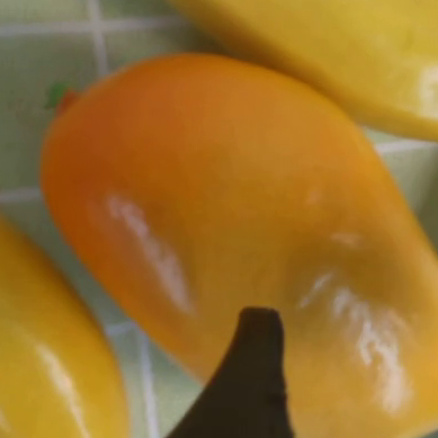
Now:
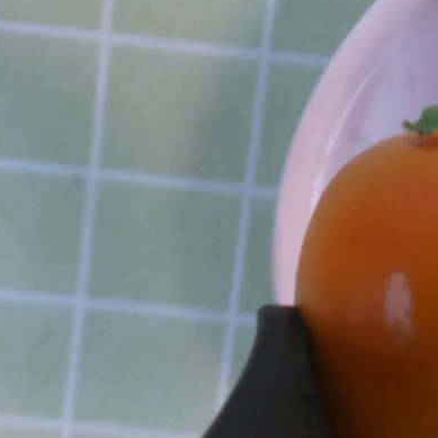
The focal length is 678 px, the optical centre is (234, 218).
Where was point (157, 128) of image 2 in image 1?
out of view
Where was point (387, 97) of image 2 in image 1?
out of view
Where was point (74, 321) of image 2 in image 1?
out of view
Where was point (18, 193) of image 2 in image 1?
out of view
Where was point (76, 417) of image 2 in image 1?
out of view
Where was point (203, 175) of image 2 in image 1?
out of view
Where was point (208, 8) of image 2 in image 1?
out of view
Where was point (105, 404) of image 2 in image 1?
out of view
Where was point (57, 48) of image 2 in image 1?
out of view
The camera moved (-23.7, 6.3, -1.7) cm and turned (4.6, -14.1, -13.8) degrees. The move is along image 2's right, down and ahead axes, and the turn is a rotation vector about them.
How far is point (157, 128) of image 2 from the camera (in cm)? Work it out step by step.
Same point in image 1: out of view, so can't triangulate
Depth by eye ≈ 20.6 cm
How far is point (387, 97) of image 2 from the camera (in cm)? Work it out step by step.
Same point in image 1: out of view, so can't triangulate
Depth by eye ≈ 20.0 cm
